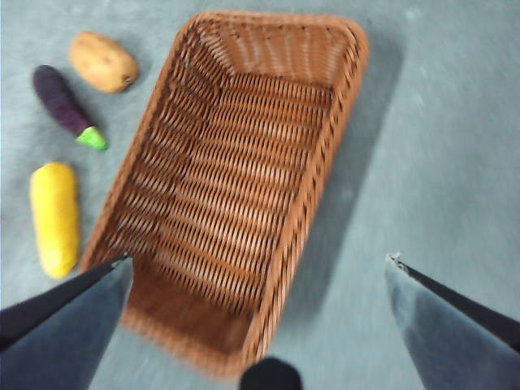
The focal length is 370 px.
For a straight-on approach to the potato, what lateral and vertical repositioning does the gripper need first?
Move 187 mm to the left and 62 mm up to align with the potato.
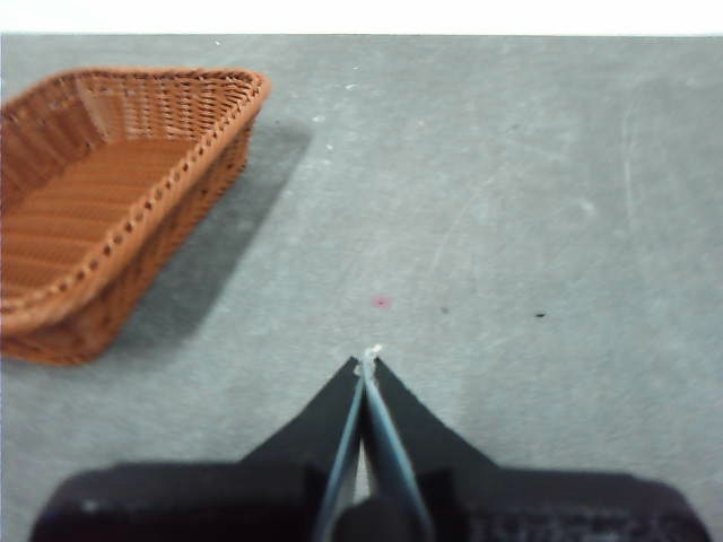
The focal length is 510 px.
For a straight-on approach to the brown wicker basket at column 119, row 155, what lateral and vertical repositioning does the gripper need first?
Move 213 mm to the left and 5 mm up to align with the brown wicker basket.
